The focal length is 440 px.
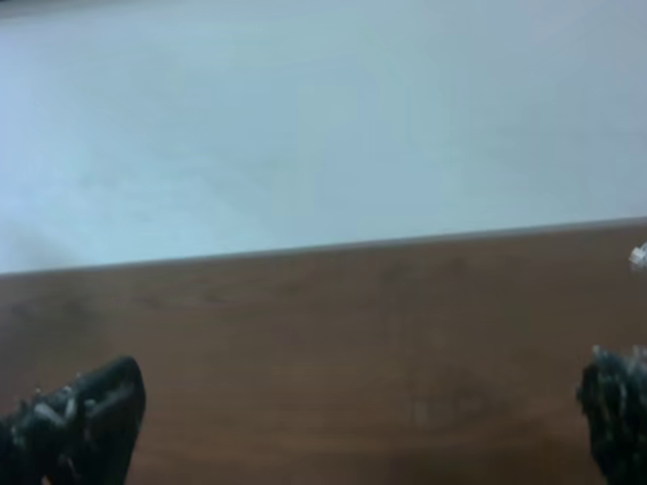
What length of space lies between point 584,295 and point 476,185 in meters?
0.21

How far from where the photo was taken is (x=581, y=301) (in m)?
0.48

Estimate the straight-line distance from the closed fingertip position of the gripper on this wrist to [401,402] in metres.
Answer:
0.34

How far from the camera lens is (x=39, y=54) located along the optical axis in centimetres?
57.6

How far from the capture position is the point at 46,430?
0.230 feet

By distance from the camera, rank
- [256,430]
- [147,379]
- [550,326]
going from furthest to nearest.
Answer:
1. [147,379]
2. [550,326]
3. [256,430]

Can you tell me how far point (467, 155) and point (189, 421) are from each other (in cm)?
46.7

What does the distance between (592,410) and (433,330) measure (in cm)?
40.5

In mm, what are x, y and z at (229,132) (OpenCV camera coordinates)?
(-126, -150, 605)

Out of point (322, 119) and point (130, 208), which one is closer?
point (322, 119)

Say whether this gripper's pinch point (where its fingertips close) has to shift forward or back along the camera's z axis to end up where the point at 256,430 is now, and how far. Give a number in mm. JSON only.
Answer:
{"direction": "forward", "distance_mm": 314}

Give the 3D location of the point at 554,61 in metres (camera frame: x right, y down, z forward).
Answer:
(0.289, -0.227, 0.524)

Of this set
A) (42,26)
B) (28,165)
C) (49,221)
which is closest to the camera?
(42,26)

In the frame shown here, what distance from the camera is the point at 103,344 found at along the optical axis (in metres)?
0.56

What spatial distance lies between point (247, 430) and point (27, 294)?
1.569 feet

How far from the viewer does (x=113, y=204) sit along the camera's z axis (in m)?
0.68

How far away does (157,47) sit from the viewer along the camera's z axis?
560 millimetres

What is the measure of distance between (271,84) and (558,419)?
0.49m

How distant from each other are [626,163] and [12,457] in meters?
0.71

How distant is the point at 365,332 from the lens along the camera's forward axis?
0.50m

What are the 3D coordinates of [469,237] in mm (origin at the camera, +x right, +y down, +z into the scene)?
(217, -7, 635)

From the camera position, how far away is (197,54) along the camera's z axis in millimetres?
559

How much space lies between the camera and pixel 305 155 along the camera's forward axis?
611mm

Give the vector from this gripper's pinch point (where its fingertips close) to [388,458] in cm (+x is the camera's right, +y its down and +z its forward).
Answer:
(4.9, 14.6, 26.7)

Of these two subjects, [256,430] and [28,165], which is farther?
[28,165]

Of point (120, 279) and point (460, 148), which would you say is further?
point (120, 279)

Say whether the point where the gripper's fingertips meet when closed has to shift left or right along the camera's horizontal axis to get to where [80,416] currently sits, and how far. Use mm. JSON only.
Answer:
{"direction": "left", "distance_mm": 47}
